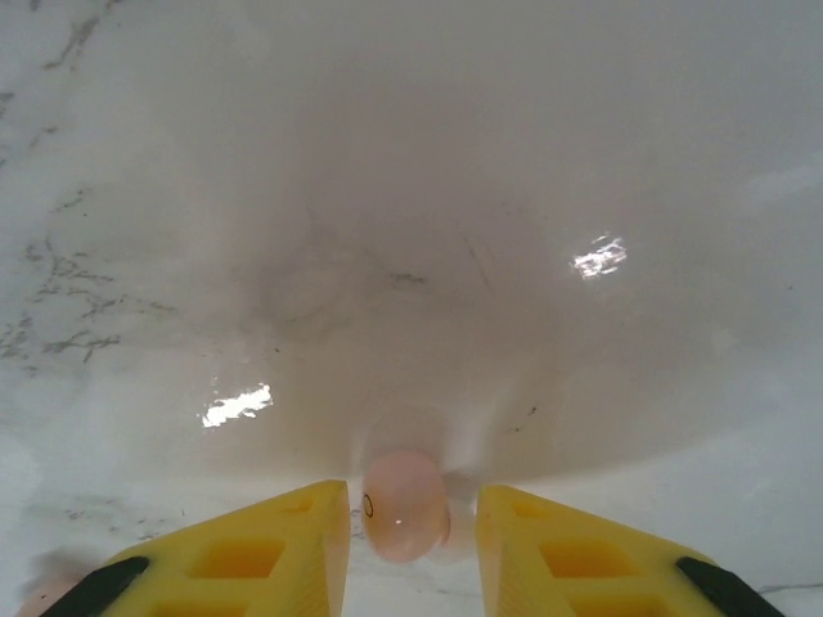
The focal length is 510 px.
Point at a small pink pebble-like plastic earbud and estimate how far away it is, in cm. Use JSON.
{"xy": [404, 489], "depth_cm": 8.9}
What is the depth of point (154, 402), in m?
0.092
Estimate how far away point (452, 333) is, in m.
0.085
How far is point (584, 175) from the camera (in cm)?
7.3
